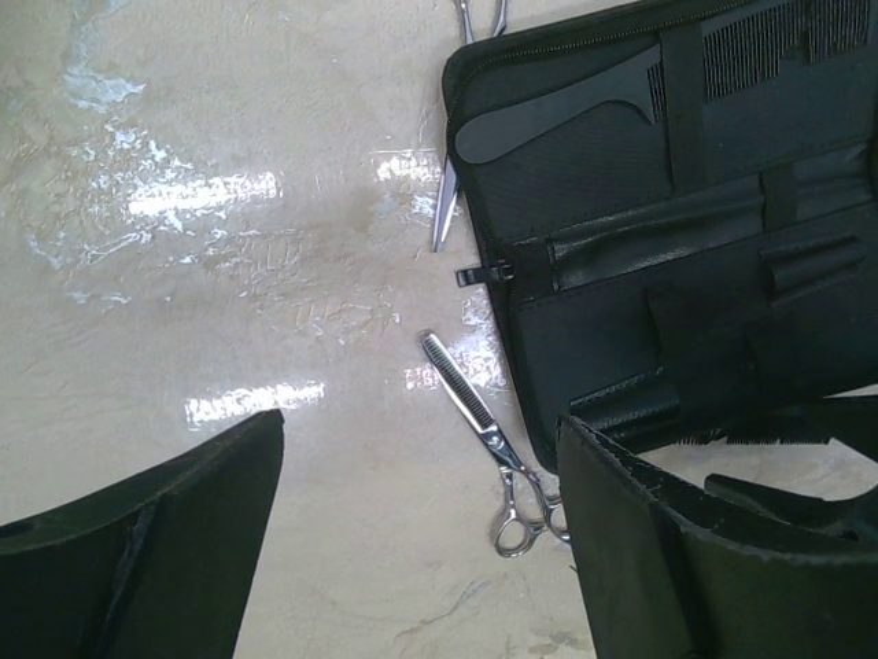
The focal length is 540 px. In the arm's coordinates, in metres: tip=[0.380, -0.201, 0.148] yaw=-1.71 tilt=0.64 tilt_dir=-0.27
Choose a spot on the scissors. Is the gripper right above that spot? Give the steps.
Scissors: pixel (458, 387)
Where the gripper would land: (404, 329)
Gap right in the image ≈ 0.029 m
Gap up in the image ≈ -0.032 m
Image right, in the arm's axes = (cos(yaw), sin(yaw)) = (cos(-1.71), sin(-1.71)) = (-0.139, -0.990)
Image up, in the arm's axes = (-sin(yaw), cos(yaw)) = (0.990, -0.139)
Move = gap right × image right + gap up × image up = 0.029 × (-0.139, -0.990) + (-0.032) × (0.990, -0.139) = (-0.036, -0.024) m
New position = tip + move = (0.380, -0.201) + (-0.036, -0.024) = (0.344, -0.225) m
Length of the move = √((-0.036)² + (-0.024)²) = 0.043 m
Lined up (within 0.02 m)? 0.043 ≥ 0.02, so no
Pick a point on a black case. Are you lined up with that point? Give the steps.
Black case: pixel (666, 165)
Where the gripper would land: (404, 329)
Gap right in the image ≈ 0.128 m
Gap up in the image ≈ 0.083 m
Image right, in the arm's axes = (cos(yaw), sin(yaw)) = (cos(-1.71), sin(-1.71)) = (-0.139, -0.990)
Image up, in the arm's axes = (-sin(yaw), cos(yaw)) = (0.990, -0.139)
Move = gap right × image right + gap up × image up = 0.128 × (-0.139, -0.990) + 0.083 × (0.990, -0.139) = (0.064, -0.138) m
New position = tip + move = (0.380, -0.201) + (0.064, -0.138) = (0.444, -0.339) m
Length of the move = √(0.064² + (-0.138)²) = 0.152 m
Lined up (within 0.02 m)? 0.152 ≥ 0.02, so no
